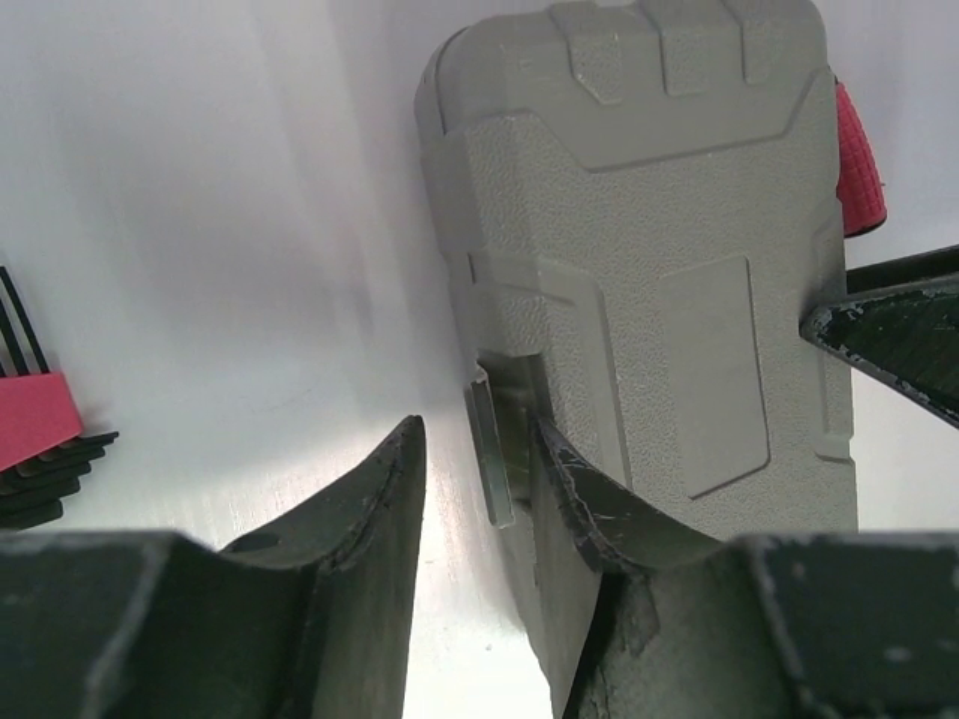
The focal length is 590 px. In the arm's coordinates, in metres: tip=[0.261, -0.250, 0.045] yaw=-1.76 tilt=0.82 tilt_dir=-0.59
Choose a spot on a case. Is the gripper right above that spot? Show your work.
Case: at (645, 270)
Spot straight below the gripper: (457, 422)
Offset right in the image ≈ 0.048 m
Offset up in the image ≈ 0.041 m
Image right, in the arm's axes = (cos(yaw), sin(yaw)) = (cos(-1.76), sin(-1.76)) = (-0.188, -0.982)
Image up, in the arm's axes = (-sin(yaw), cos(yaw)) = (0.982, -0.188)
Move = offset right * image right + offset up * image up = 0.048 * (-0.188, -0.982) + 0.041 * (0.982, -0.188) = (0.031, -0.055) m
New position = tip + move = (0.261, -0.250) + (0.031, -0.055) = (0.292, -0.305) m
Length of the move = sqrt(0.031^2 + (-0.055)^2) = 0.063 m
Lined up (within 0.02 m)? 0.063 >= 0.02, so no
